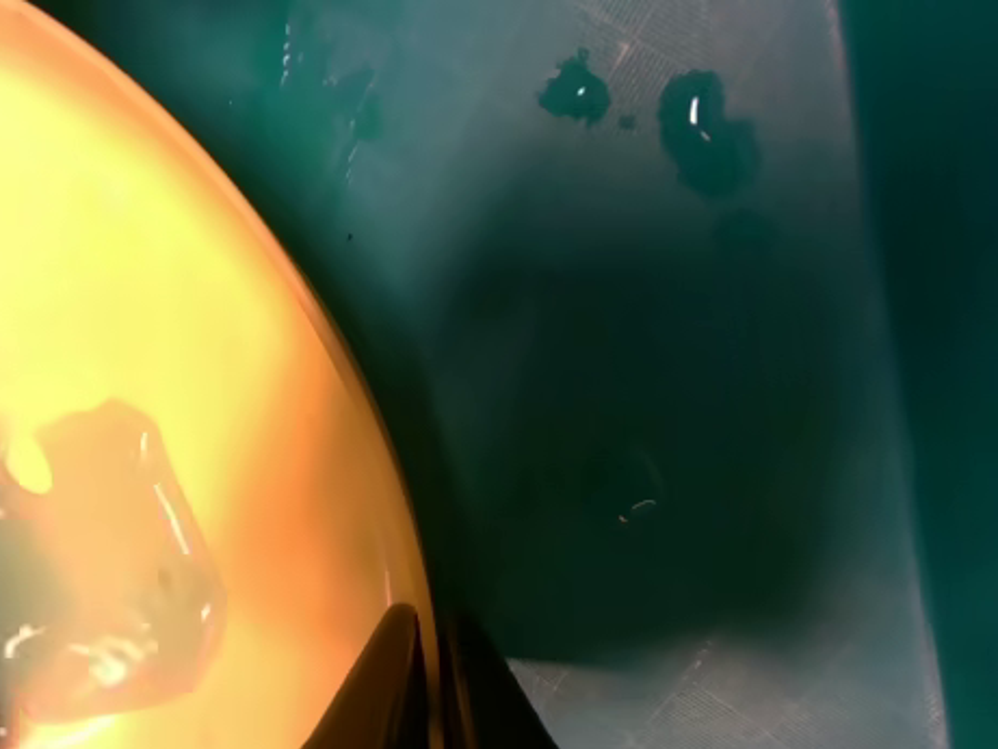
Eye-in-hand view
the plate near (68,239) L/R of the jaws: left
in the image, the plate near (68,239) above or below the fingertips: above
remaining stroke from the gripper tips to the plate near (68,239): 1.1 in
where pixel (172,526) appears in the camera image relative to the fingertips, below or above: above
